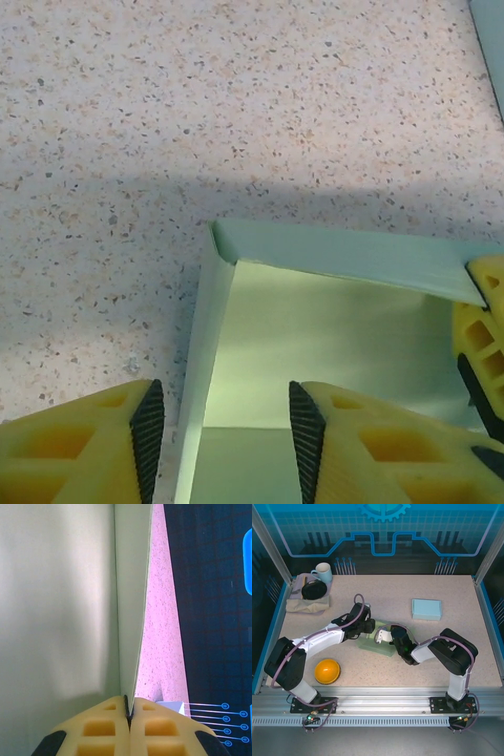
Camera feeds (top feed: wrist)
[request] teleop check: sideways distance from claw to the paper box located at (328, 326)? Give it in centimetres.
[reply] Right 4.7 cm
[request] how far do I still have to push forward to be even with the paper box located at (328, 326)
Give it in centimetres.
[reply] 8.8 cm
